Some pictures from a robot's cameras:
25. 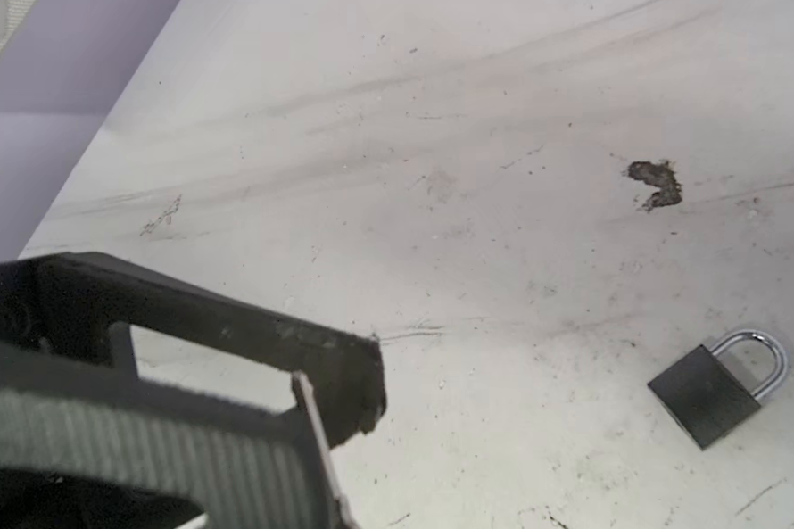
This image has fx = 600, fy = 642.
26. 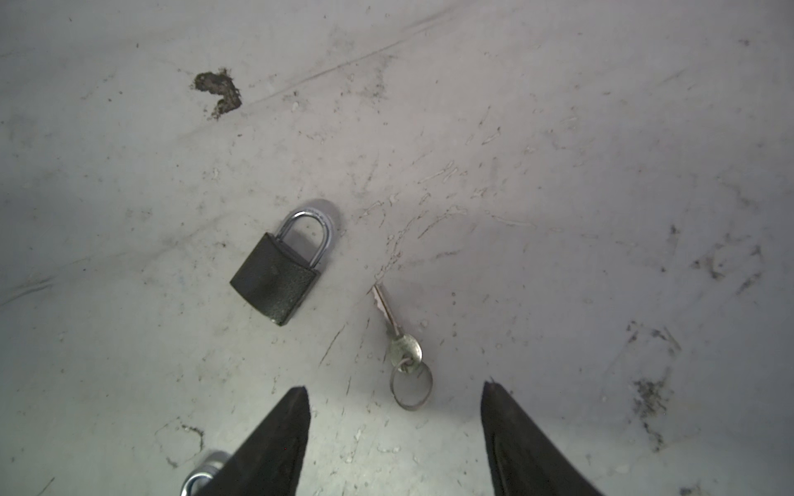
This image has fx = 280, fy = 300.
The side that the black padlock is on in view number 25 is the right.
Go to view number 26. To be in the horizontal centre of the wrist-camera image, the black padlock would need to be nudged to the right.
